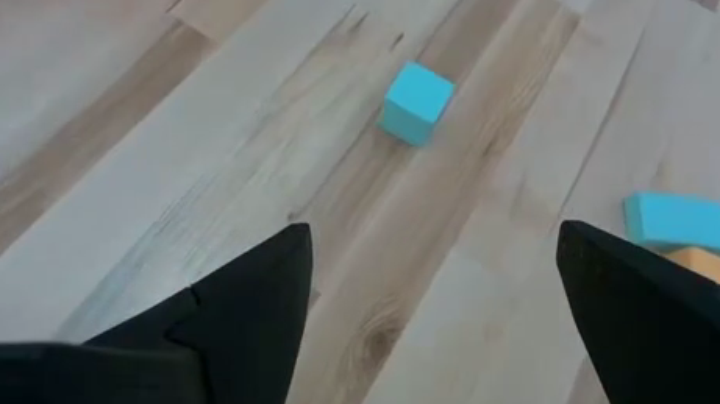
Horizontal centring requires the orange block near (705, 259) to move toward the left.
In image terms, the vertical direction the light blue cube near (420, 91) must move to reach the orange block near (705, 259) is down.
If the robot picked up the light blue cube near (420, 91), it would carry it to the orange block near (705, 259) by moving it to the right in the frame.
